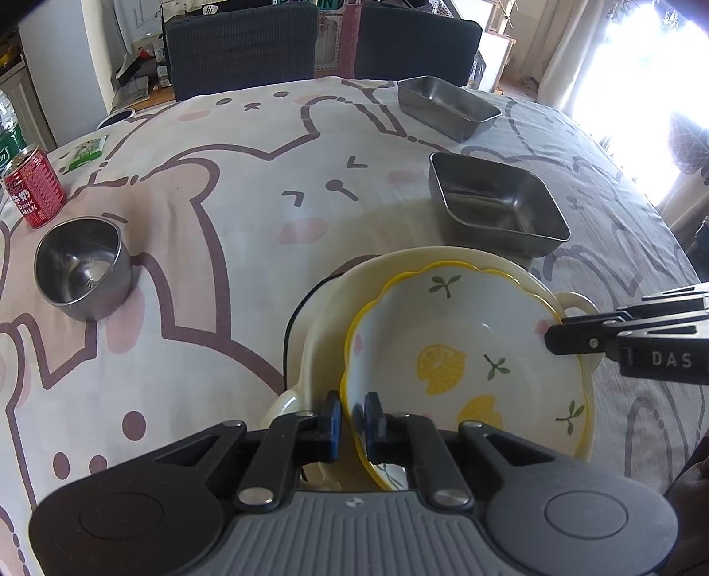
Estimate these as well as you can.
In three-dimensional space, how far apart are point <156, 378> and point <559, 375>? approximately 0.271 meters
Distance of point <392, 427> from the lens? approximately 0.106 meters
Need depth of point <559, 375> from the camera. approximately 0.174 meters
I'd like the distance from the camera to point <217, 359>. approximately 0.220 meters
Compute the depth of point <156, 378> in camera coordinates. approximately 0.207 meters
